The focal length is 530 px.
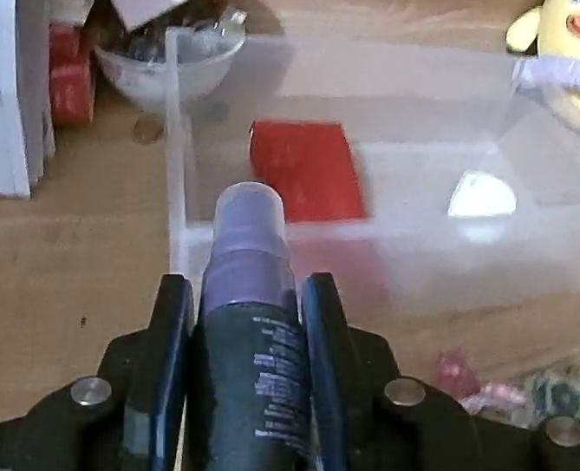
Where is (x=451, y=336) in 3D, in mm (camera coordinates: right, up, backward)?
(82, -53, -261)

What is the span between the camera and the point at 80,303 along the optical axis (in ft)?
0.793

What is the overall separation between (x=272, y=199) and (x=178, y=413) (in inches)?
2.82

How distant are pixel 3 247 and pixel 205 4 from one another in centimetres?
22.2

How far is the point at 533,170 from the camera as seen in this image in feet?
1.152

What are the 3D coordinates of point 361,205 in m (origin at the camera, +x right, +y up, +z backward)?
(0.039, 0.016, -0.294)

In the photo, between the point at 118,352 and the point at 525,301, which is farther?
the point at 525,301

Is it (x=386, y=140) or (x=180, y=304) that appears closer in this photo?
(x=180, y=304)

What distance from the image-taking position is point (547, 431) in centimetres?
7.3

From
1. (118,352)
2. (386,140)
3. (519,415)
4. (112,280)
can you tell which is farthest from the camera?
(386,140)

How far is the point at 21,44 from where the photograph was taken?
0.222m

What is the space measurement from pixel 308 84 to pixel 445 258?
0.506ft

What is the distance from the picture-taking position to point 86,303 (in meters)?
0.242

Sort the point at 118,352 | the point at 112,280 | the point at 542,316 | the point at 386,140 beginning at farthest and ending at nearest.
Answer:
the point at 386,140 → the point at 542,316 → the point at 112,280 → the point at 118,352

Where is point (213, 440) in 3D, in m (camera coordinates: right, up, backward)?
(-0.013, -0.036, -0.088)

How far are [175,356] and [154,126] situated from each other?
276 mm

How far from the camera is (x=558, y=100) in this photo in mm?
318

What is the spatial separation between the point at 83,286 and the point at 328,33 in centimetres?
30.2

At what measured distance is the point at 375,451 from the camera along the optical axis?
76mm

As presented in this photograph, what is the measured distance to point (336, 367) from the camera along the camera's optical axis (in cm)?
9.0

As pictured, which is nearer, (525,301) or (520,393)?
(520,393)

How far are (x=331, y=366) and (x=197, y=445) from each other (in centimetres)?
2.7

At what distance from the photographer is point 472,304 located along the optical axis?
0.885ft
